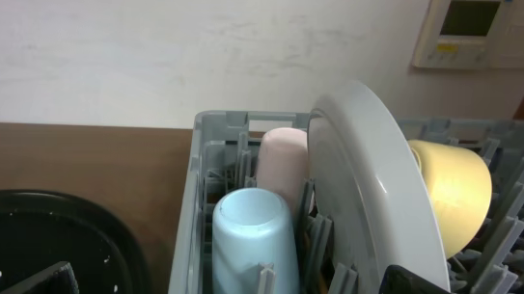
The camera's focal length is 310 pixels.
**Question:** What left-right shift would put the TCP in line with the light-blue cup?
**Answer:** The sideways correction needed to align the end effector with the light-blue cup is 1.9 cm right.

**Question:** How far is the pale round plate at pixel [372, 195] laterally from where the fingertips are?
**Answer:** The left-right offset of the pale round plate with respect to the end effector is 6.7 cm right.

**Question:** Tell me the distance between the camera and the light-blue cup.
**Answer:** From the viewpoint of this photo, the light-blue cup is 20.9 cm away.

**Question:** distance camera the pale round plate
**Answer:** The camera sees the pale round plate at a depth of 14.3 cm.

